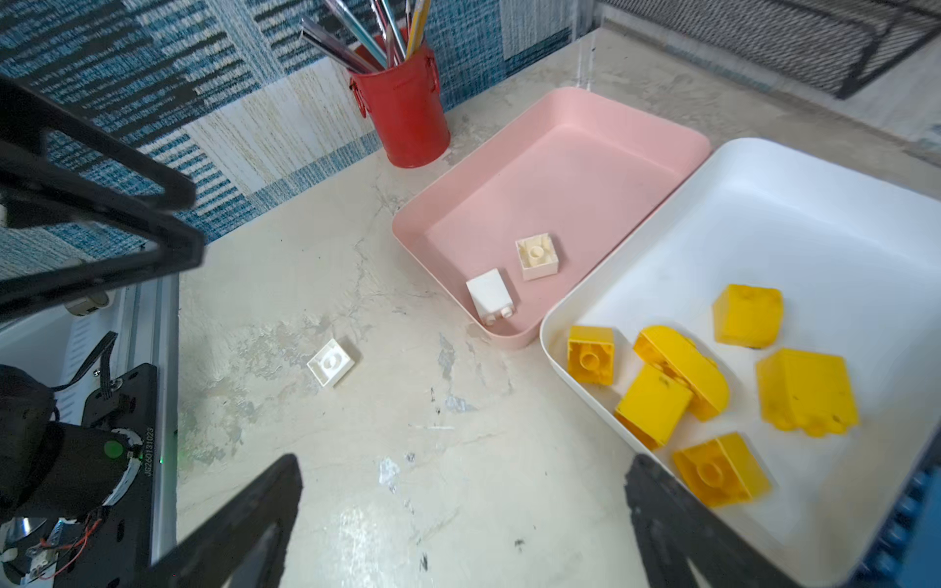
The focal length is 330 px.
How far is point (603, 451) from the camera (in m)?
0.234
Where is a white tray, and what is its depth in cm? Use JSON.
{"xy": [776, 219], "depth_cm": 29.1}
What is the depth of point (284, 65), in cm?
42.1
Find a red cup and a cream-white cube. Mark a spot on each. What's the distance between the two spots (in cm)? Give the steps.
Red cup: pixel (400, 92), depth ≈ 36.5 cm
Cream-white cube: pixel (537, 250), depth ≈ 30.5 cm
Difference in the image plane ≈ 21.9 cm
Depth difference = 36.5 - 30.5 = 6.0 cm
Total distance = √(difference in the image plane² + depth difference²) = √(21.9² + 6.0²) = 22.7 cm
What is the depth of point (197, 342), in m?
0.365
